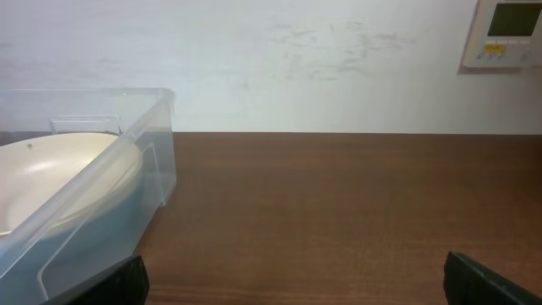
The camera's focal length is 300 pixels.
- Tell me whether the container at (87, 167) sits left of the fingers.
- yep
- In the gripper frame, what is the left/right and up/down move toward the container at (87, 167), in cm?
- left by 15.5 cm / down by 2.5 cm
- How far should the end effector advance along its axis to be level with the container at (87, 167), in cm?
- around 13.1 cm
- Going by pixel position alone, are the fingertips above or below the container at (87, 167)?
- below
